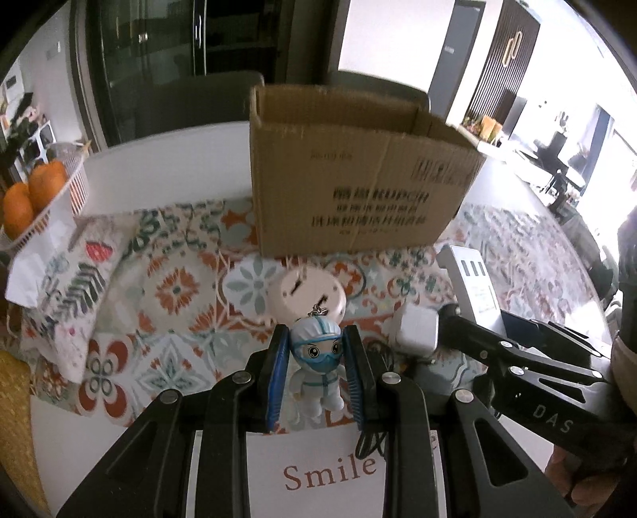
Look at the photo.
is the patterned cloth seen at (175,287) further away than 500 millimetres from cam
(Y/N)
N
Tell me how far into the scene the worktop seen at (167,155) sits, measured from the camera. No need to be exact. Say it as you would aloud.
three hundred seventy-eight millimetres
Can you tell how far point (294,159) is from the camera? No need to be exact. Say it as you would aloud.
one hundred sixty-seven millimetres
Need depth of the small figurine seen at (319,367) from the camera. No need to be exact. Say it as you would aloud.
one hundred six millimetres
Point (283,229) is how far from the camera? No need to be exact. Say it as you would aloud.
two hundred twenty-nine millimetres
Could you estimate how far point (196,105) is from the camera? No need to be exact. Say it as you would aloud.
four hundred fifty millimetres
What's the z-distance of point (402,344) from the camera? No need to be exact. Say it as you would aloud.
two hundred six millimetres
